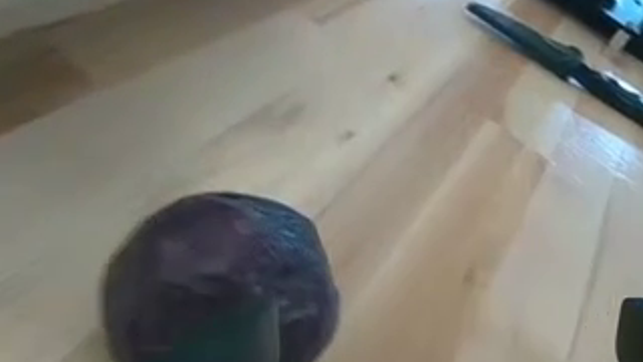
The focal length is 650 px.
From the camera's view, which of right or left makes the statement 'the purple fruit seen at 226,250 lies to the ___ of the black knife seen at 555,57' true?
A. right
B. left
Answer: B
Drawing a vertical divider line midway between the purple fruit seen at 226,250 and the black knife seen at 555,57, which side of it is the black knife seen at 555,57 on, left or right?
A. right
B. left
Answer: A
